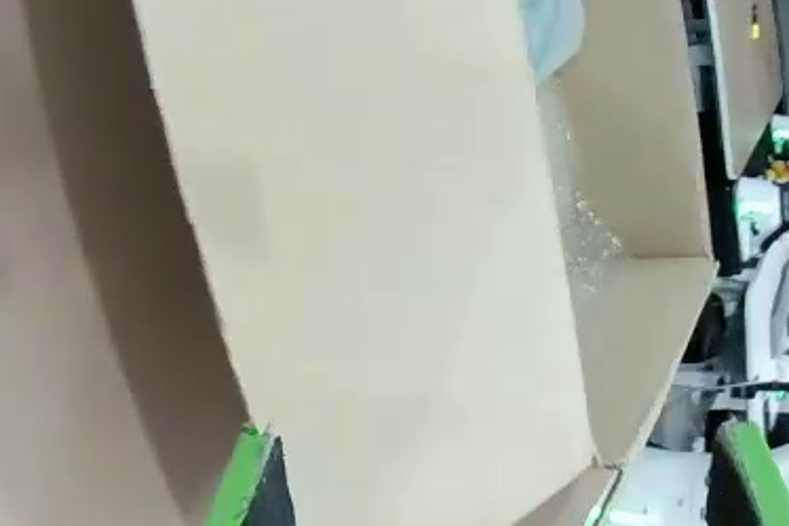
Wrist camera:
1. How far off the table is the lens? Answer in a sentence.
The camera is 21.0 cm above the table.
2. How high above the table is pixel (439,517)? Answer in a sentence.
Pixel (439,517) is 8.0 cm above the table.
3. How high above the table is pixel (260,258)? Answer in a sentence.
Pixel (260,258) is 6.8 cm above the table.
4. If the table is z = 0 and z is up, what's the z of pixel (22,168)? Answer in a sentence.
Relative to the table, the height of pixel (22,168) is 0.0 cm.
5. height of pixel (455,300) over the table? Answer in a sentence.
Pixel (455,300) is 8.7 cm above the table.
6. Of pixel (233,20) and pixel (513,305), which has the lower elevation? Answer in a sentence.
Of pixel (233,20) and pixel (513,305), pixel (233,20) is lower.
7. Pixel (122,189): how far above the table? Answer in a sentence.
Relative to the table, the height of pixel (122,189) is 0.0 cm.
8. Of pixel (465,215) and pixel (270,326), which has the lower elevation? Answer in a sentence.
The one that's lower is pixel (270,326).
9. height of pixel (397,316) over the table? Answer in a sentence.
Measured up from the table, pixel (397,316) is at 8.0 cm.
